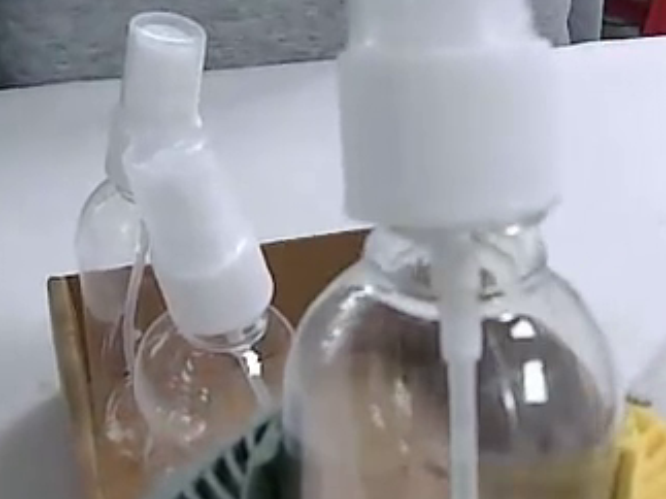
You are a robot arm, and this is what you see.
### How far is pixel x=289, y=495 from me, looking through this camera?
Around 11.0cm.

### How far is pixel x=110, y=475 from me, looking through this camera?
Around 28.1cm.

### How far is pixel x=456, y=62 from me, looking through this camera?
Around 8.8cm.

### How far is pixel x=207, y=497 from me, looking through this camera?
Around 10.2cm.

### How far is pixel x=9, y=75 from me, looking through this camera?
Around 43.4cm.

### How far is pixel x=242, y=106 from me, looking through this camera?
Around 43.1cm.

### I'd like to know the distance between pixel x=456, y=62 and pixel x=289, y=495.
Around 5.4cm.

